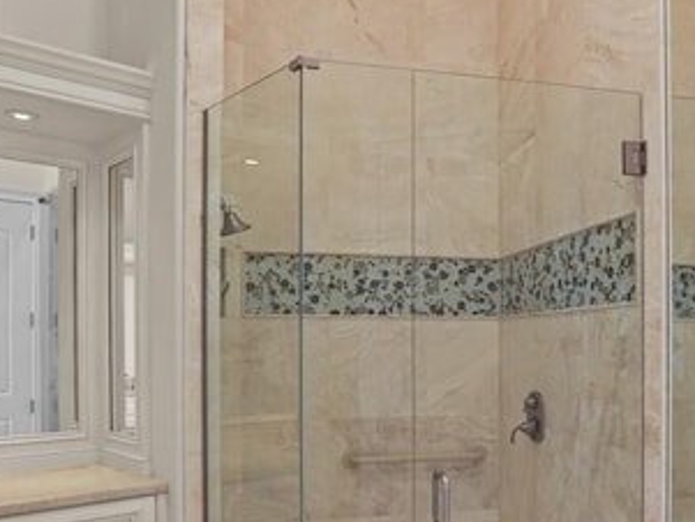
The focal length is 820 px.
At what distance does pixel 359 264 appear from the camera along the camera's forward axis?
2.48 meters

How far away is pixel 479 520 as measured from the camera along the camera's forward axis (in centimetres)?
256

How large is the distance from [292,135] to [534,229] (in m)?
0.86

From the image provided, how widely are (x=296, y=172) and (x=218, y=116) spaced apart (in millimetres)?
396

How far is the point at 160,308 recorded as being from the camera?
267 centimetres

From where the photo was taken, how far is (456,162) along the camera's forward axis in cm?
265

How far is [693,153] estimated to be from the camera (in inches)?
78.5

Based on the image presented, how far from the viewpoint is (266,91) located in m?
2.39

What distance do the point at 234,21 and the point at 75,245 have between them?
1.07 metres

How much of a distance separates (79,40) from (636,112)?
2.02 metres

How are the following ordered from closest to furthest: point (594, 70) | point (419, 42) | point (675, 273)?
point (675, 273), point (594, 70), point (419, 42)

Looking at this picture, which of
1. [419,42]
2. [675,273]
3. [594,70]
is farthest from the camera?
[419,42]

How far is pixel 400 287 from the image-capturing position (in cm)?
257

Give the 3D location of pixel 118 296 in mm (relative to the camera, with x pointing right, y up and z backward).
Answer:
(-779, -131, -2915)

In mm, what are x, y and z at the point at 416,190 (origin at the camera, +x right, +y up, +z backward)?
(224, 218, -2598)

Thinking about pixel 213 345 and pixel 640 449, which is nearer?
pixel 640 449

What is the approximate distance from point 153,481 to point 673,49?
194cm

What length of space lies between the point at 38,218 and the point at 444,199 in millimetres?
1400

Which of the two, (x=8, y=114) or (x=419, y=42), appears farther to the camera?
(x=419, y=42)

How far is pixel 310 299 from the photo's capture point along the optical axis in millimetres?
2321

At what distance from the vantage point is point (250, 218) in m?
2.40

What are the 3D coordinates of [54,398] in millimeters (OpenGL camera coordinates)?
(-997, -478, -2888)

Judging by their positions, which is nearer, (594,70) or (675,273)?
(675,273)
